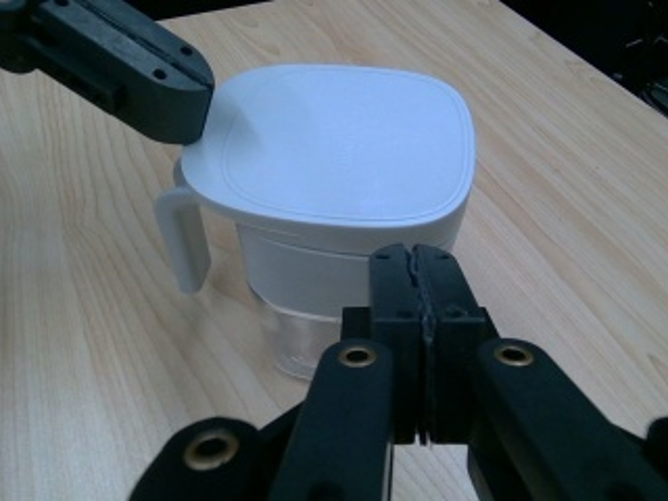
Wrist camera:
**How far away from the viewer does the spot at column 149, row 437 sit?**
7.8 inches

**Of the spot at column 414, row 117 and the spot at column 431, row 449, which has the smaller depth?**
The spot at column 414, row 117

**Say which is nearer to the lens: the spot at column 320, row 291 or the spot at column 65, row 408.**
The spot at column 320, row 291

